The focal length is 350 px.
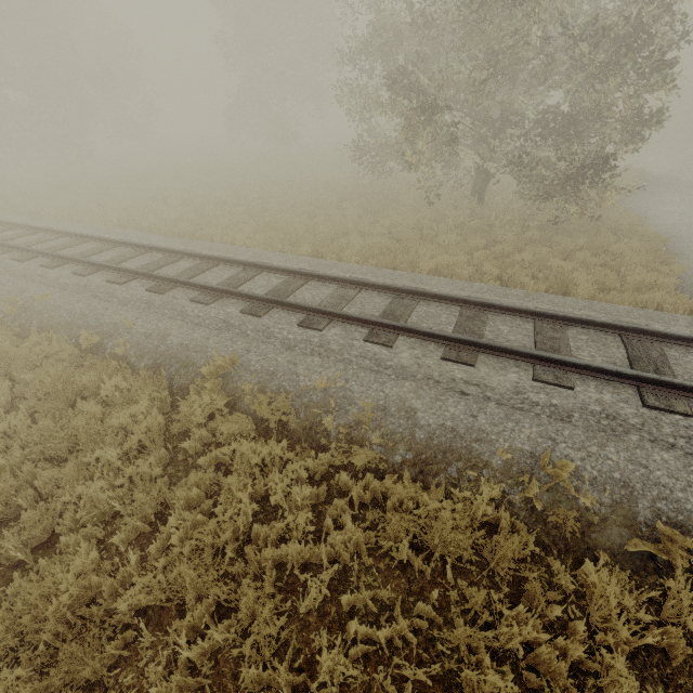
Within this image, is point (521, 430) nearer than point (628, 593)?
No

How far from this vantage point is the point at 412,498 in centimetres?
431

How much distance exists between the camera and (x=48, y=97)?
76.9ft

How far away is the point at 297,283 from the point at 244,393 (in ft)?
11.5

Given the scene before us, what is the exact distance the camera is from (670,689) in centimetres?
301

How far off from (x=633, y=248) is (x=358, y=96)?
11558mm

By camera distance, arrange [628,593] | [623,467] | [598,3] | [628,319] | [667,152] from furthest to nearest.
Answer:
[667,152]
[598,3]
[628,319]
[623,467]
[628,593]

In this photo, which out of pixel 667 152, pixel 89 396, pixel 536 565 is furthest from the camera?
pixel 667 152

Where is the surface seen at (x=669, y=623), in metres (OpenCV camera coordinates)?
(3.06, 2.62, 3.28)

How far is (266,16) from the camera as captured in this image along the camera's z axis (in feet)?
93.6

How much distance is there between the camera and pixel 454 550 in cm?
370

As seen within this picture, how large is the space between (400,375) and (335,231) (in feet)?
29.1

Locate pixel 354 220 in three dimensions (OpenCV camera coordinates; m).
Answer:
(0.33, -5.11, 14.02)

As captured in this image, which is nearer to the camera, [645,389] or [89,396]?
[645,389]

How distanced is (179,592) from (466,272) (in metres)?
8.73

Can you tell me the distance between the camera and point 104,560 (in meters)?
3.84

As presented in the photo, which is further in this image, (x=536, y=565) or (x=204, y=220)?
(x=204, y=220)

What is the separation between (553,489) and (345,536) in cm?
252

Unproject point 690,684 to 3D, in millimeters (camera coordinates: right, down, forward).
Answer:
(3006, 2958, 3029)

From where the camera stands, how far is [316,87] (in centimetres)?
3069

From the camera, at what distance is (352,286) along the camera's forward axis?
26.5ft

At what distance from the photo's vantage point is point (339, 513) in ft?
14.1
